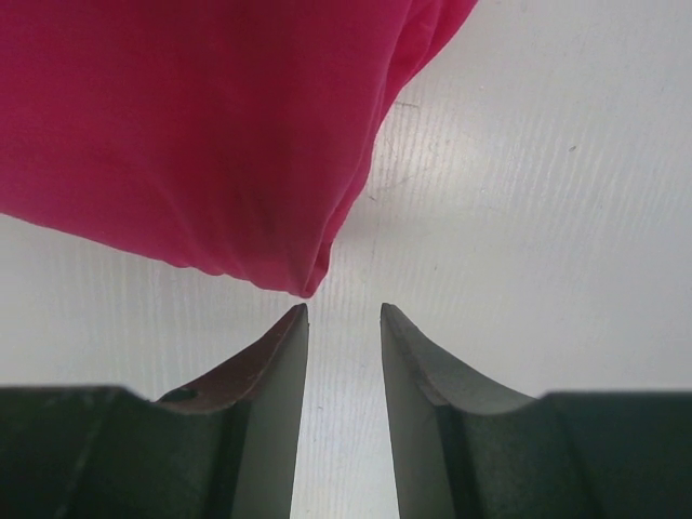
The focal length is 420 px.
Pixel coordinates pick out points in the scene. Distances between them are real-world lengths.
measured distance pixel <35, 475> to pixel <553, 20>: 0.216 m
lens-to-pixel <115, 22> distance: 0.118 m
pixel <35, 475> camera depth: 0.030 m
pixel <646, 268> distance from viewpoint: 0.223 m
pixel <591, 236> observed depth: 0.212 m
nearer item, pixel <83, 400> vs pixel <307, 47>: pixel <83, 400>
